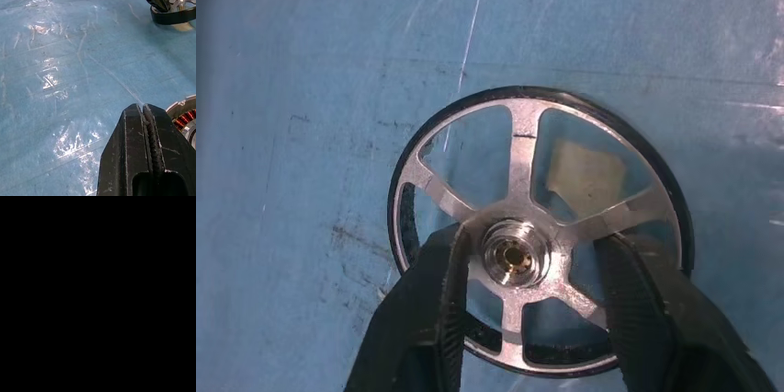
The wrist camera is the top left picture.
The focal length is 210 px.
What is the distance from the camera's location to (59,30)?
294 millimetres

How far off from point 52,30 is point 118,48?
0.10 m

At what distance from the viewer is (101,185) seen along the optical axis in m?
0.06

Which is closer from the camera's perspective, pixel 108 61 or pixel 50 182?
pixel 50 182

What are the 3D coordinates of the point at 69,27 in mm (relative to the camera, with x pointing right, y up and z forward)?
(-40, 100, 298)

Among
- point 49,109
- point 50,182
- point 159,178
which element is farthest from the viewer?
point 49,109

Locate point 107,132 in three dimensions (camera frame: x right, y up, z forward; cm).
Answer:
(0.8, -3.0, 18.4)

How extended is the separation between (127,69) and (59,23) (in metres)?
0.14

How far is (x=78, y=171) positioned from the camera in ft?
0.54

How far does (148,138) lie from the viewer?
0.07m

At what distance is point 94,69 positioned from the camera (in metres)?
0.24

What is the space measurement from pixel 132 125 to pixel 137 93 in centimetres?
13.8

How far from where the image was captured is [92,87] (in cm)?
22.0

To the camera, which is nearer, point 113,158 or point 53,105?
point 113,158

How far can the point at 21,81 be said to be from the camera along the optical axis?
231mm

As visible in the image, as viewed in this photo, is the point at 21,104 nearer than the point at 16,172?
No

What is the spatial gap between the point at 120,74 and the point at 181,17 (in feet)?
0.37

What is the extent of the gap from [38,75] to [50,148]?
92 millimetres

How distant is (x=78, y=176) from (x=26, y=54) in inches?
6.63

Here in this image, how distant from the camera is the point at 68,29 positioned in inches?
11.65

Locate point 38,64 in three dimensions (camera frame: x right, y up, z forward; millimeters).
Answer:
(-69, 39, 249)

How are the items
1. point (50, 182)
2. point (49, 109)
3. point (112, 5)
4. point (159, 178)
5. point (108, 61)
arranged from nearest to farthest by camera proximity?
point (159, 178)
point (50, 182)
point (49, 109)
point (108, 61)
point (112, 5)

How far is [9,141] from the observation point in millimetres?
185
